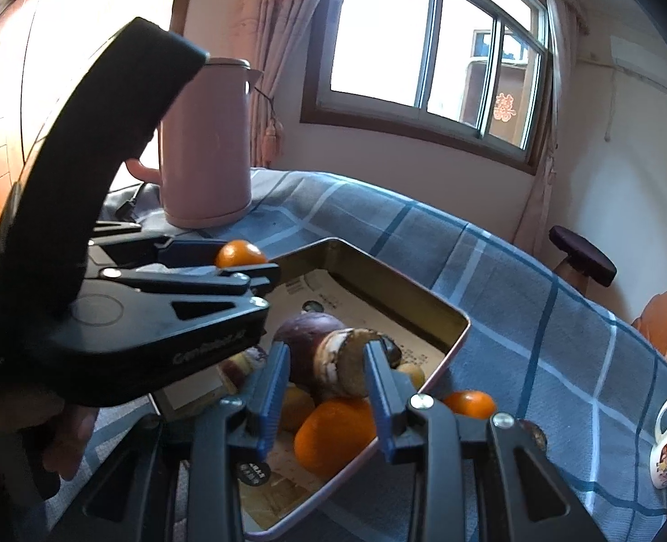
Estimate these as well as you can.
Looking through the camera, pixel [165, 175] is about 12.2 in away.
From where the picture was taken, pixel [159, 342] is about 2.3 in away.
Pixel [402, 187] sits deeper in the scene than pixel [178, 197], by 40.6 in.
